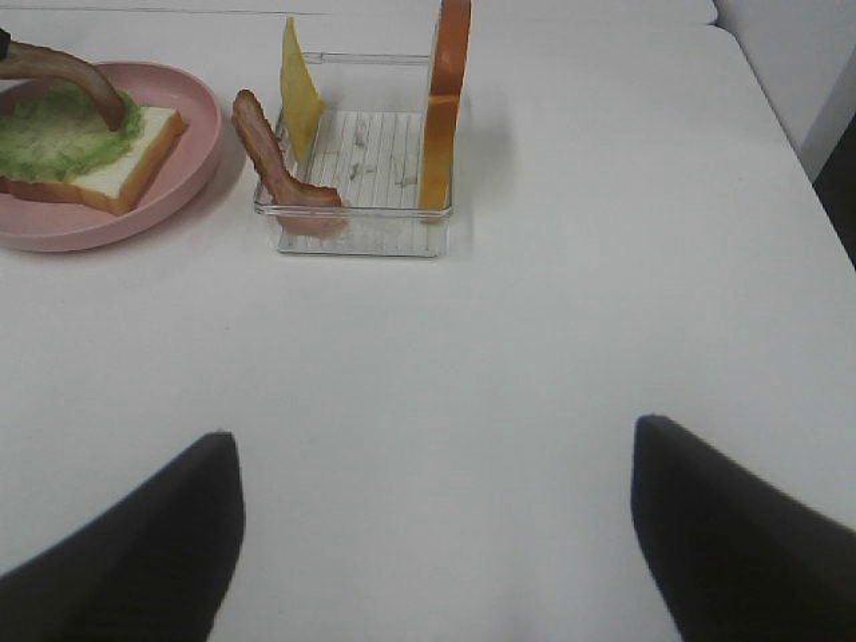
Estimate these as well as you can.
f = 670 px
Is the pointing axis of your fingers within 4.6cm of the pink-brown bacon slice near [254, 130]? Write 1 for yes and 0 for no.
0
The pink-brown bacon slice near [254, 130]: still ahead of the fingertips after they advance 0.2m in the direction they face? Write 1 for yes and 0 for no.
1
